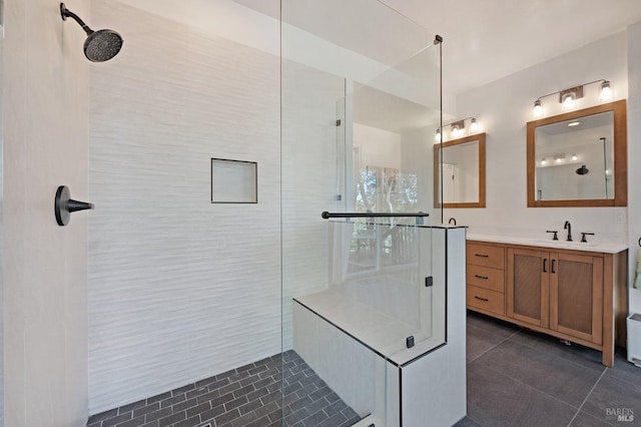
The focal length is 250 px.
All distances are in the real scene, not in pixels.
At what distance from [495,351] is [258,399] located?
6.30 feet

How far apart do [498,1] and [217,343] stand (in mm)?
3304

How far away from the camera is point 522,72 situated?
2.81m

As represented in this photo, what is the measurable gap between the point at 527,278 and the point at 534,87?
2.02m

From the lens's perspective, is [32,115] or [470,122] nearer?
[32,115]

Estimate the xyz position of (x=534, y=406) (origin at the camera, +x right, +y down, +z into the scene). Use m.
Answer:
(1.28, 1.15, 1.52)

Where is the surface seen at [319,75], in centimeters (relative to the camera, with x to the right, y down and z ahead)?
(0, -116, 213)

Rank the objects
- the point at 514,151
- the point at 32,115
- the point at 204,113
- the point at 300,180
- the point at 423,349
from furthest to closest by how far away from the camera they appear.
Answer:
the point at 514,151 → the point at 300,180 → the point at 204,113 → the point at 423,349 → the point at 32,115

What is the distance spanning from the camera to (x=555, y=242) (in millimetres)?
2371

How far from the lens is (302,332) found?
1858mm

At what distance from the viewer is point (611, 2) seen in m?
1.91

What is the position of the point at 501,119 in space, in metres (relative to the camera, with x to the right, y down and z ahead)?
(2.13, -1.10, 2.99)

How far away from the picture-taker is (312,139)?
2.07 m

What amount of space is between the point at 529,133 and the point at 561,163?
0.44 m

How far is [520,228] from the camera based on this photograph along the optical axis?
9.22 ft

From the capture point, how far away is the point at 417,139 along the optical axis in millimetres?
2396

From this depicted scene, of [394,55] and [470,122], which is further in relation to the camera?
[470,122]

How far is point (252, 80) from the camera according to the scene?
1.97m

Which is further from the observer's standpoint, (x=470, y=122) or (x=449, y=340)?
(x=470, y=122)

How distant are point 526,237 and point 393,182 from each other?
175 cm

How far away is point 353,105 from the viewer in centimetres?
226

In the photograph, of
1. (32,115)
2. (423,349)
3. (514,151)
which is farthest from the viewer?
(514,151)

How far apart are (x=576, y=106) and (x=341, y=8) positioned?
242 cm
